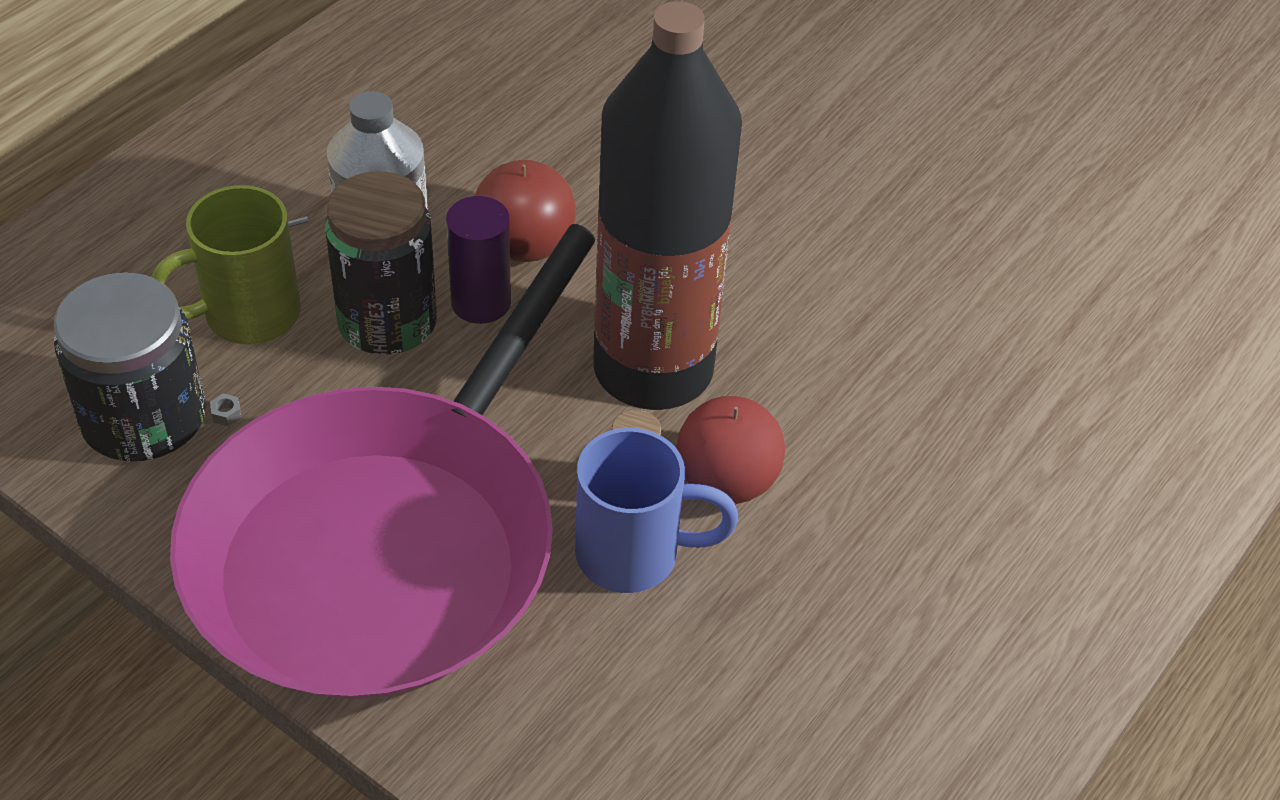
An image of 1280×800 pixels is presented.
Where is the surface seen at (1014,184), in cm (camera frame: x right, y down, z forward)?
(30.1, -17.3, 142.8)

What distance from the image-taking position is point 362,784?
1.078m

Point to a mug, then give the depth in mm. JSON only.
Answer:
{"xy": [642, 534], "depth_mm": 1111}

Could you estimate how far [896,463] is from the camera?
4.062ft

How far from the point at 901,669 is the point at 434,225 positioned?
50.6 cm

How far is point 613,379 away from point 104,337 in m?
0.345

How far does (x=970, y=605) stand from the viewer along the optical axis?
1.164 m

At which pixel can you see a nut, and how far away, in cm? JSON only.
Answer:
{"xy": [222, 404], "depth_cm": 124.0}

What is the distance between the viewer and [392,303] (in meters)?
1.236

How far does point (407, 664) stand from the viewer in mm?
1113

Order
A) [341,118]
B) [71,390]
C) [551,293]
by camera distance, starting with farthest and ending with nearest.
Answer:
[341,118] → [551,293] → [71,390]

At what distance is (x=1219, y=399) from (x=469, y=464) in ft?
1.787

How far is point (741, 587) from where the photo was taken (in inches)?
45.90

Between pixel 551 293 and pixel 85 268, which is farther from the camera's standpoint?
pixel 85 268

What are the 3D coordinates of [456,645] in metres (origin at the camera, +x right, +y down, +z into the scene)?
(-0.116, 0.155, 1.123)

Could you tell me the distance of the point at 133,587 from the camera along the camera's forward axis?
3.759 feet

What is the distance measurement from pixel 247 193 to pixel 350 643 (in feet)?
1.128

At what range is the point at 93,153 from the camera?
1591 mm

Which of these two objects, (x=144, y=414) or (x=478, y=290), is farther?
(x=478, y=290)
